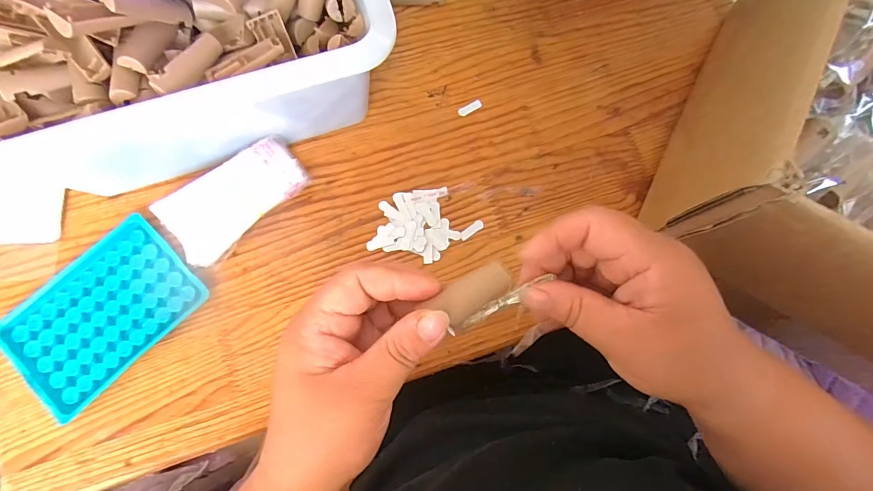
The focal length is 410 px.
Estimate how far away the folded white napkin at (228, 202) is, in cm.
32.7
